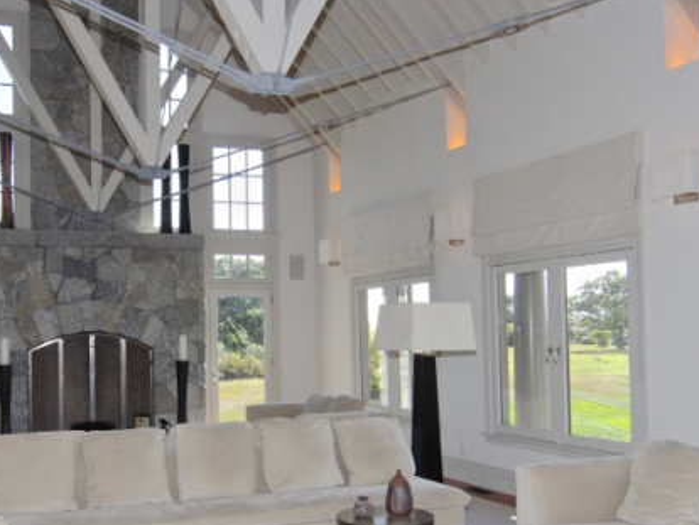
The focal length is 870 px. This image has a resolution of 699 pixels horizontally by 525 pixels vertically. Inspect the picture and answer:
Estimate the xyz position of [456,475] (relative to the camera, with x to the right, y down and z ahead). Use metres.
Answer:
(0.98, 1.96, 8.05)

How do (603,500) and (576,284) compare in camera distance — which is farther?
(576,284)

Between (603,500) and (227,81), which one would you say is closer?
(603,500)

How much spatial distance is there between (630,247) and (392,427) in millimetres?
2138

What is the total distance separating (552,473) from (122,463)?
2.31 metres

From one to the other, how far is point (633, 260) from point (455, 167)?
7.70 feet

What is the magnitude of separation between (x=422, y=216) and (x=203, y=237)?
2.77 metres

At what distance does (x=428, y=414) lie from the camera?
19.2 ft

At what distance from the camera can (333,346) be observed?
10.6m

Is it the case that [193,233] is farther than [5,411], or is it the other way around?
[193,233]

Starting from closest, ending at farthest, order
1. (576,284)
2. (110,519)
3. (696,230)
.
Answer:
(110,519) < (696,230) < (576,284)

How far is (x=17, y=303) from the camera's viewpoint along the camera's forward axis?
8.89 meters

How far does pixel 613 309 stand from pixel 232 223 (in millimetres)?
5424

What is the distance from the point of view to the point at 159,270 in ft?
31.5

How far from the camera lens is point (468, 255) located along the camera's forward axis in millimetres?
7968

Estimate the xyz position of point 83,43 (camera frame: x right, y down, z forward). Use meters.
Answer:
(-2.29, -1.89, 7.37)

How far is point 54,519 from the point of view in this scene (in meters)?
4.29

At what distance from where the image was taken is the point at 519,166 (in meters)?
7.28

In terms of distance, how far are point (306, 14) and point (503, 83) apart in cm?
271

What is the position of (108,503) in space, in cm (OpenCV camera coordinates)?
(-132, 133, 462)

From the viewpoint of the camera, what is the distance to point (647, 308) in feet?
20.1

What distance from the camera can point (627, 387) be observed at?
635 cm

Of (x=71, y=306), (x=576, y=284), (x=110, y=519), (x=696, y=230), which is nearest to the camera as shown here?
(x=110, y=519)
